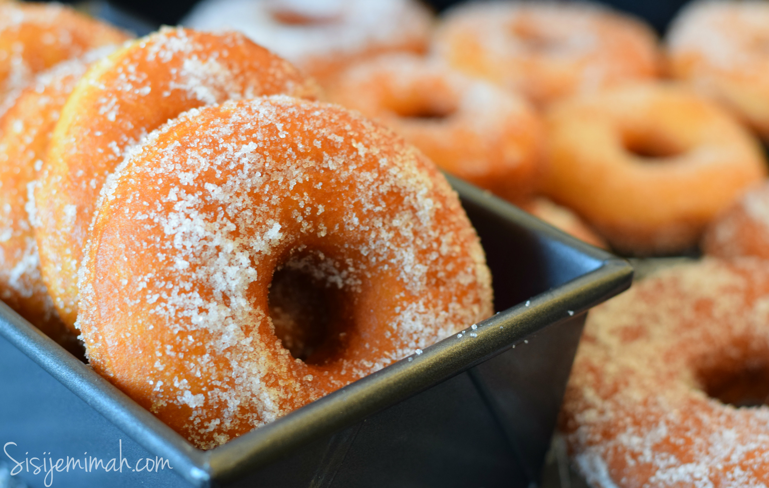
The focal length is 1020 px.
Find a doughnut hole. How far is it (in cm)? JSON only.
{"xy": [308, 314], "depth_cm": 23.2}
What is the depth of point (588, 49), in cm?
45.0
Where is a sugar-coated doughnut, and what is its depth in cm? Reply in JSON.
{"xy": [257, 228], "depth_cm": 20.1}
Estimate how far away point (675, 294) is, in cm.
29.1
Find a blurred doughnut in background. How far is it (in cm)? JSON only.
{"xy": [451, 120], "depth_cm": 34.3}
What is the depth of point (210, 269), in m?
0.197
